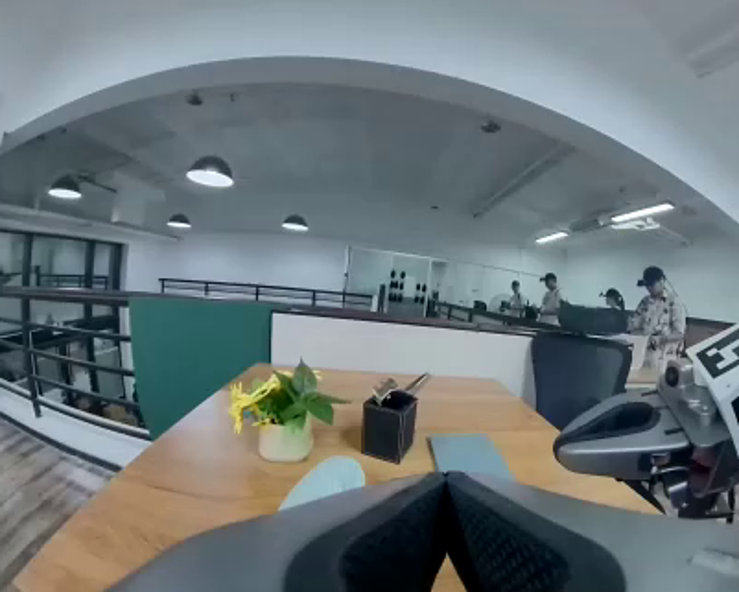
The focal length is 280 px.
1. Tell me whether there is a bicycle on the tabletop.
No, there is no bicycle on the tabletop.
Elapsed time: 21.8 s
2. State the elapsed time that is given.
21.8 s
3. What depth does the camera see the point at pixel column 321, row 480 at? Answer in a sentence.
It's roughly 0.36 m from the lens.
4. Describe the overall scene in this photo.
A wide-angle view shows a wooden desk holding a pale pot with yellow flowers and green leaves, a black holder with items in it, and a couple of light blue-green objects. Grey gripper parts fill the bottom edge and another grey device with a black-and-white marker is at the right. Behind the desk are a green panel, dark railings, hanging lamps and several people wearing dark caps in a large white room.
